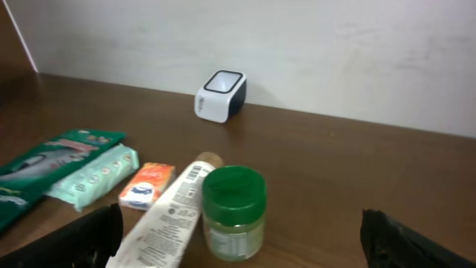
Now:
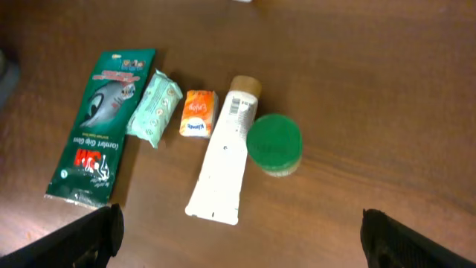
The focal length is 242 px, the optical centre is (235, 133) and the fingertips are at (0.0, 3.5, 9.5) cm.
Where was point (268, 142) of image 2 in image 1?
[228, 185]
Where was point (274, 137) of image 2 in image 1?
[237, 181]
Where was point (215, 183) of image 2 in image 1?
[144, 249]
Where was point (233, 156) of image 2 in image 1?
[179, 220]
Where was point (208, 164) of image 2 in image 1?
[142, 225]
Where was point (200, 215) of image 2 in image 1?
out of view
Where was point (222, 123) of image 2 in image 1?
[175, 186]
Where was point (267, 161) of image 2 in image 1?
[224, 203]
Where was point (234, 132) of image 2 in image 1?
[188, 195]
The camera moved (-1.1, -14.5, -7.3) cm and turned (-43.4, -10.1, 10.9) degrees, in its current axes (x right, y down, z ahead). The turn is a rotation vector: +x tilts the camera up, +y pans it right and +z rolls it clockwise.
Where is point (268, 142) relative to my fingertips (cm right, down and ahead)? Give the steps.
In image 1: (228, 185)
Lens distortion: small
With the camera's turn undone = (228, 185) rotated by (43.4, 10.1, -10.9) degrees = (266, -18)
Parallax in y = -18 - 142 = -160 px
Pixels from centre = -18 - 133 = -151 px
Depth = (focal length * move down - pixels from centre * move ahead) / parallax = (242 * (-14.5) - (-151) * (-7.3)) / (-160) = (-3509 - 1102.3) / (-160) = -4611.3 / (-160) = 28.8 cm
Right of the camera = (x - centre x) * depth / focal length = (268 - 235) * 28.8 / 242 = 3.9 cm
Down from the camera = (y - centre y) * depth / focal length = (142 - 133) * 28.8 / 242 = 1.1 cm
Offset = (right, down, depth) - fingertips = (3.9, 1.1, 28.8) - (0.0, 3.5, 9.5) = (3.9, -2.4, 19.3) cm
Would the fingertips close on that exact spot? no
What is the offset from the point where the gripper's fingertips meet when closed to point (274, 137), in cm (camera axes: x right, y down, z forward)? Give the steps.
In image 1: (237, 181)
Lens distortion: small
With the camera's turn undone = (237, 181) rotated by (43.4, 10.1, -10.9) degrees = (276, -26)
Parallax in y = -26 - 137 = -163 px
Pixels from centre = -26 - 133 = -159 px
Depth = (focal length * move down - pixels from centre * move ahead) / parallax = (242 * (-14.5) - (-159) * (-7.3)) / (-163) = (-3509 - 1160.7) / (-163) = -4669.7 / (-163) = 28.6 cm
Right of the camera = (x - centre x) * depth / focal length = (274 - 235) * 28.6 / 242 = 4.6 cm
Down from the camera = (y - centre y) * depth / focal length = (137 - 133) * 28.6 / 242 = 0.5 cm
Offset = (right, down, depth) - fingertips = (4.6, 0.5, 28.6) - (0.0, 3.5, 9.5) = (4.6, -3.0, 19.1) cm
Would the fingertips close on that exact spot? no
